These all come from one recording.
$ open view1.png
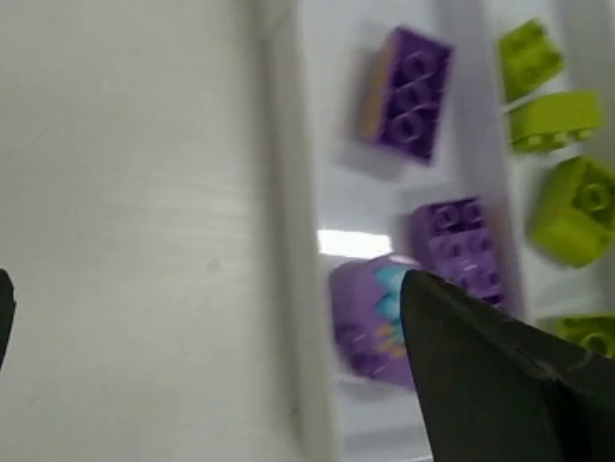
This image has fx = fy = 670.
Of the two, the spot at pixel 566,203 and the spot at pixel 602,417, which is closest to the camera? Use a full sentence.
Between the spot at pixel 566,203 and the spot at pixel 602,417, the one closer to the camera is the spot at pixel 602,417.

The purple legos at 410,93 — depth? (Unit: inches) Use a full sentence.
The camera sees the purple legos at 410,93 at a depth of 12.6 inches.

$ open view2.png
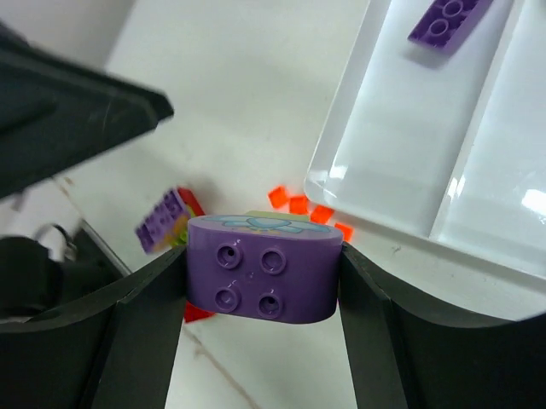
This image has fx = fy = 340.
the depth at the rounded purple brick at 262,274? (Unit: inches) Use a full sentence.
The rounded purple brick at 262,274 lies at roughly 4.6 inches from the camera.

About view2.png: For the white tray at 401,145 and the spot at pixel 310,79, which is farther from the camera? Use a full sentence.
Of the white tray at 401,145 and the spot at pixel 310,79, the one with the larger depth is the spot at pixel 310,79.

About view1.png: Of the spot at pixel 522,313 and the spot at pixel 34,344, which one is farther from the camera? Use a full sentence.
From the camera's viewpoint, the farther of the spot at pixel 34,344 and the spot at pixel 522,313 is the spot at pixel 522,313.

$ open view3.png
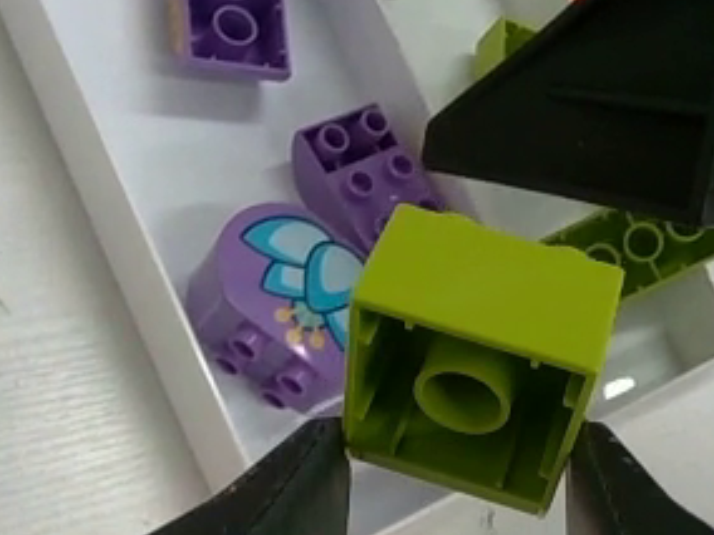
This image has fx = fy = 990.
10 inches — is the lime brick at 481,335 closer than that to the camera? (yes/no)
yes

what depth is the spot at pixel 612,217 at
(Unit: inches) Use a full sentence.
Looking through the camera, the spot at pixel 612,217 is about 13.0 inches away.

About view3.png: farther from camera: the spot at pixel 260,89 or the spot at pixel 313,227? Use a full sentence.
Measured from the camera, the farther of the spot at pixel 260,89 and the spot at pixel 313,227 is the spot at pixel 260,89.

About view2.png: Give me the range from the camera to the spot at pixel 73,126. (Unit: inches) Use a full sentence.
The z-distance from the camera to the spot at pixel 73,126 is 5.0 inches.

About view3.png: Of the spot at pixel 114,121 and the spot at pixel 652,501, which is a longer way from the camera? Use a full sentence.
Between the spot at pixel 114,121 and the spot at pixel 652,501, the more distant from the lens is the spot at pixel 114,121.

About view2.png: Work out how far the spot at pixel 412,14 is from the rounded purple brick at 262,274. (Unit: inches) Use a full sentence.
From the spot at pixel 412,14 to the rounded purple brick at 262,274 it is 11.0 inches.

